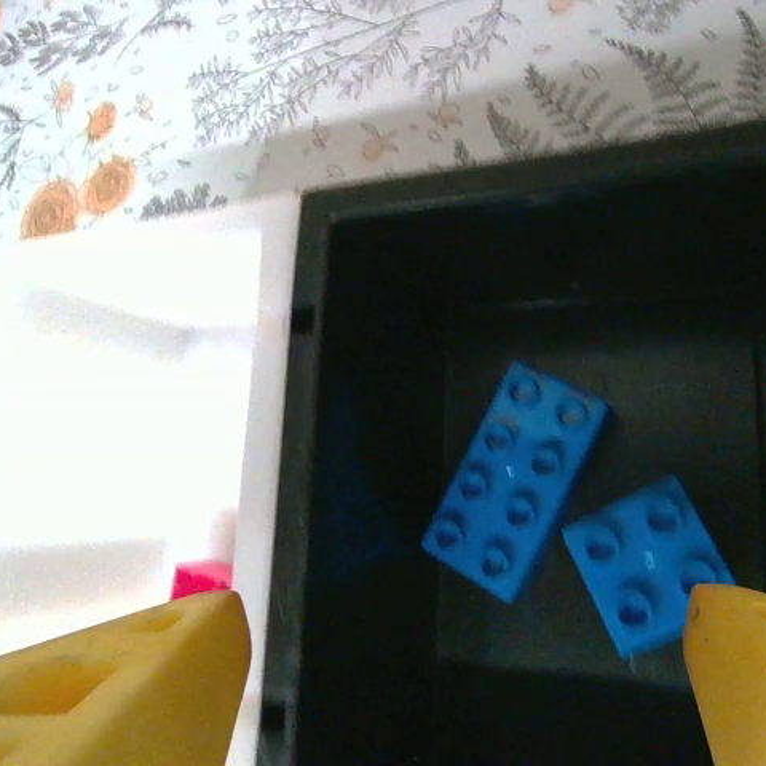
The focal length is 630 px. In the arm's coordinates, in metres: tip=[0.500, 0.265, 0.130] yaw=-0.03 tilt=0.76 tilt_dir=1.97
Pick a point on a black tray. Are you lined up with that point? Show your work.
Black tray: at (567, 152)
Where the gripper would land if lowered vertically: (594, 575)
Gap right in the picture ≈ 0.015 m (as if seen from straight overhead; perspective puts the point's pixel left of the landing spot)
Gap up in the picture ≈ 0.092 m
Picture right, in the arm's axes = (cos(yaw), sin(yaw)) = (cos(-0.03), sin(-0.03)) = (1.000, -0.030)
Picture up, in the arm's axes = (-sin(yaw), cos(yaw)) = (0.030, 1.000)
Move = gap right · picture right + gap up · picture up = 0.015 · (1.000, -0.030) + 0.092 · (0.030, 1.000) = (0.018, 0.092) m
New position = tip + move = (0.500, 0.265) + (0.018, 0.092) = (0.518, 0.357) m
Length of the move = √(0.018² + 0.092²) = 0.094 m
Lined up (within 0.02 m)? 0.094 ≥ 0.02, so no
